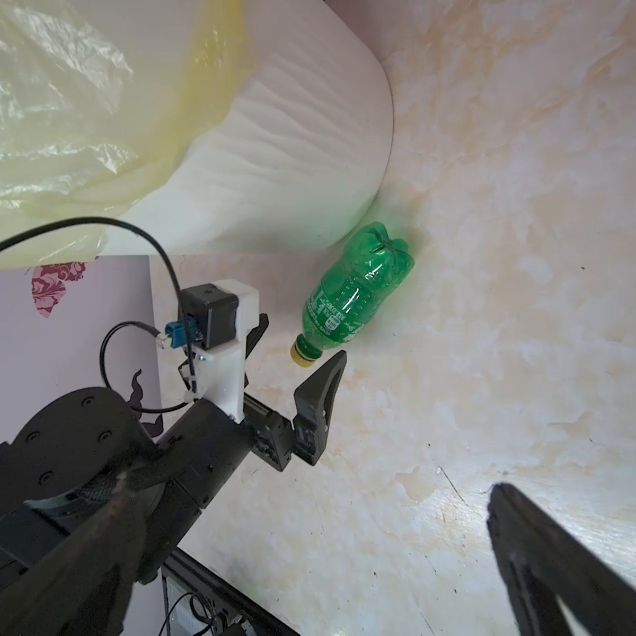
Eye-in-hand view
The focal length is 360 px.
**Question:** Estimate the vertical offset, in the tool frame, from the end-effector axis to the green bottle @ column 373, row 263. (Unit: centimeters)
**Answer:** down 2.3 centimeters

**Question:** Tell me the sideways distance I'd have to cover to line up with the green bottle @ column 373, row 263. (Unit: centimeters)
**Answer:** right 5.4 centimeters

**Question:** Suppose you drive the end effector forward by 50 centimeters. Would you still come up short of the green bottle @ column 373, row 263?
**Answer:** no

